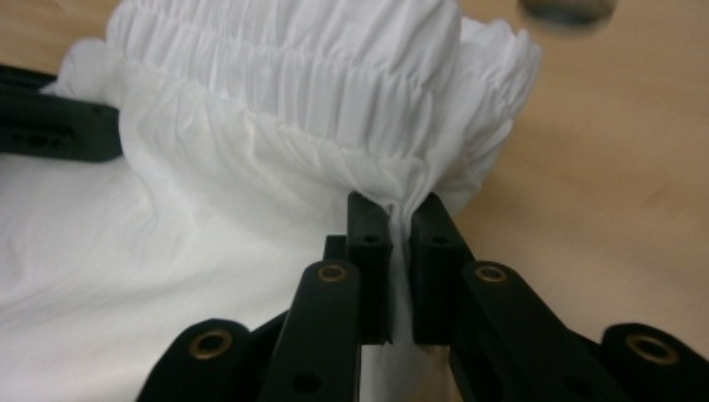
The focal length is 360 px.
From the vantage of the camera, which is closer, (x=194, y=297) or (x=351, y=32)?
(x=351, y=32)

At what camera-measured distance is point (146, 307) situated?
0.138 m

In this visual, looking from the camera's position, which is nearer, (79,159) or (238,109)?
(238,109)

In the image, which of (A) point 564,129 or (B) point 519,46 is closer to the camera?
(B) point 519,46

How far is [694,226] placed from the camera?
0.445 ft

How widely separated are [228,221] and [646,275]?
0.158 metres

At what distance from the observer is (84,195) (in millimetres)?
172

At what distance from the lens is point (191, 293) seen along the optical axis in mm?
137

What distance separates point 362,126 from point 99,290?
130 mm

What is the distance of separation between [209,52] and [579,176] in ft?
0.512

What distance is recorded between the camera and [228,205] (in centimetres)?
14.5

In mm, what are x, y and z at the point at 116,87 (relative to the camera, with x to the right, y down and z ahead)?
(-107, -50, 162)

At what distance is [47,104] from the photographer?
15.6 cm

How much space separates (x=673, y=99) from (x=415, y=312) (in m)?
0.168

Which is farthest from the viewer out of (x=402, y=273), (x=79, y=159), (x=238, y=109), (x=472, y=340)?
(x=79, y=159)

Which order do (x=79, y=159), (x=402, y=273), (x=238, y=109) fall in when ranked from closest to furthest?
(x=402, y=273), (x=238, y=109), (x=79, y=159)

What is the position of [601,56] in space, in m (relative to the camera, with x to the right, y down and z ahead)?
(0.122, -0.072, 0.179)

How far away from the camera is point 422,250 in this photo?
0.253ft

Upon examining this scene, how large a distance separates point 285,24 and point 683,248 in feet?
0.527

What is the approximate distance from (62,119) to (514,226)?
20.0 centimetres

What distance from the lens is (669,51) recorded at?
0.574ft

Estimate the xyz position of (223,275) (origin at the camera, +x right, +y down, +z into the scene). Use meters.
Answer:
(-0.050, 0.028, 0.138)

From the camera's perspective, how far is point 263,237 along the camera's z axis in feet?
0.461
